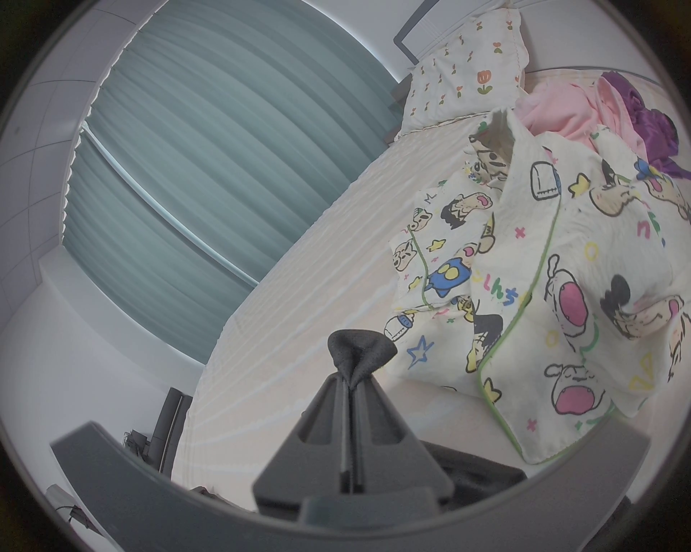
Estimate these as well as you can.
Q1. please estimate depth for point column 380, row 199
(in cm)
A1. approximately 46.4 cm

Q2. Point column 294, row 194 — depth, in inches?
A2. approximately 46.4 in

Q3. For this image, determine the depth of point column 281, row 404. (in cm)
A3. approximately 24.4 cm

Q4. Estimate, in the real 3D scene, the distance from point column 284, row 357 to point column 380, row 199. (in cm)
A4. approximately 43.1 cm

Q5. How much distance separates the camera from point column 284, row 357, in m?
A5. approximately 0.325 m

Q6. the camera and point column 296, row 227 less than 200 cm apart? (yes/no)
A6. yes

